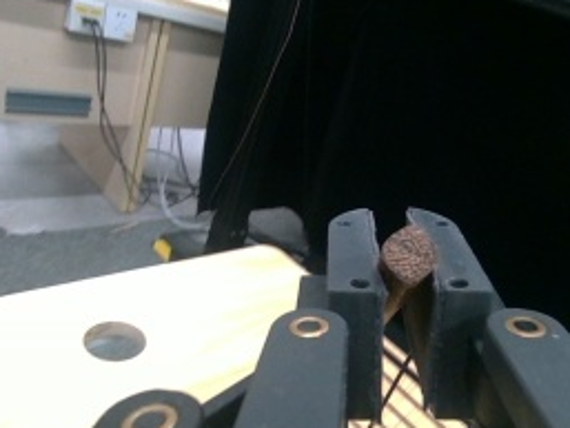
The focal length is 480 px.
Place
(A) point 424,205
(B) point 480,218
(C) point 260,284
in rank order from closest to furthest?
(C) point 260,284 < (B) point 480,218 < (A) point 424,205

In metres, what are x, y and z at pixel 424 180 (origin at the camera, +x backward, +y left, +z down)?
(-1.337, -0.399, -0.095)

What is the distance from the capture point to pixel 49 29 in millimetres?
1337

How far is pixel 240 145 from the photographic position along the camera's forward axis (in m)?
1.516

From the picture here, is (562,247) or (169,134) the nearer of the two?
(562,247)

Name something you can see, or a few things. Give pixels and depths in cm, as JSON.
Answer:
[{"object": "dark brown wooden chopstick", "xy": [406, 256], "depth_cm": 8.5}]

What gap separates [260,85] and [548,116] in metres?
0.797

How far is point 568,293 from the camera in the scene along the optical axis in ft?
3.482

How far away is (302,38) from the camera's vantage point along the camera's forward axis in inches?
55.47

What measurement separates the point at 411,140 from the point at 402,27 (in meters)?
0.320

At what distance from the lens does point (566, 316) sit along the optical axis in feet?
3.499

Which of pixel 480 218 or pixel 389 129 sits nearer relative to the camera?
pixel 480 218

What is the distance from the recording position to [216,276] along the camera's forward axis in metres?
0.548

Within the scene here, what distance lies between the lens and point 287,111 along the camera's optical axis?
155.9 centimetres

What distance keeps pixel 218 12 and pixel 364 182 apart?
72.9 cm

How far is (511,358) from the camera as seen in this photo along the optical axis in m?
0.061

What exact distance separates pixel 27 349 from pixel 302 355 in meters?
0.395

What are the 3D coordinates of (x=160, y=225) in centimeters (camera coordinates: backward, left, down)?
(-179.1, 43.9, 4.1)
